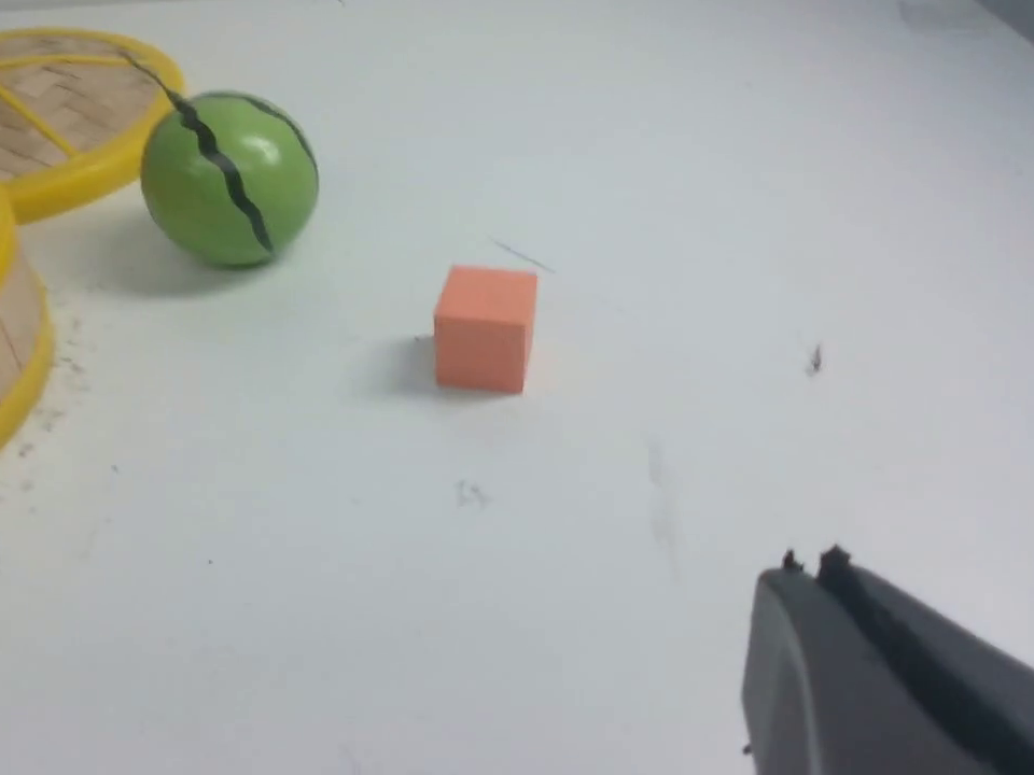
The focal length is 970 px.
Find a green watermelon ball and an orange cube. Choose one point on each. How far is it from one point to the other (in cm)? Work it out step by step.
Green watermelon ball: pixel (227, 173), depth ≈ 39.0 cm
Orange cube: pixel (486, 308), depth ≈ 34.8 cm
Gap in the image plane ≈ 11.6 cm
Depth gap = 39.0 - 34.8 = 4.2 cm
Distance = √(gap in the image plane² + depth gap²) = √(11.6² + 4.2²) = 12.3 cm
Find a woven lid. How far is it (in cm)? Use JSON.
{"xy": [36, 95], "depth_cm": 51.6}
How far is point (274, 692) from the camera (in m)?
0.278
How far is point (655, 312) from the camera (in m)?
0.397
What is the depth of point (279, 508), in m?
0.332
